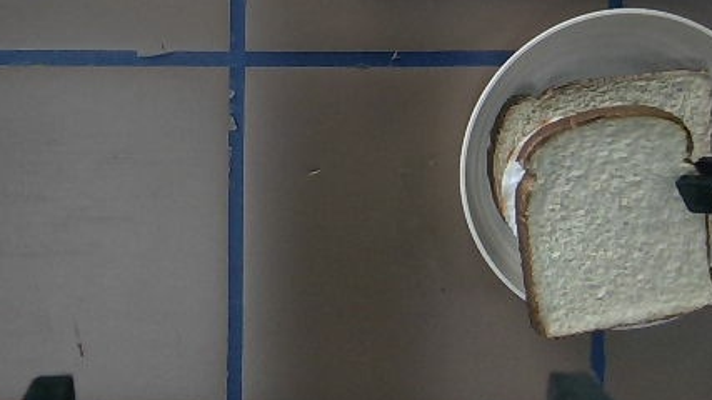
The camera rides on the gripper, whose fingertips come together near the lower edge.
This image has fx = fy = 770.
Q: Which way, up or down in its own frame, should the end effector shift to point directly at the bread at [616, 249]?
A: down
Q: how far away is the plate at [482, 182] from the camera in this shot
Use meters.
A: 0.50
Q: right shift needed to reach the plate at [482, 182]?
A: Yes.
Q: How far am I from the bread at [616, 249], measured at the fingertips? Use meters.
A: 0.37
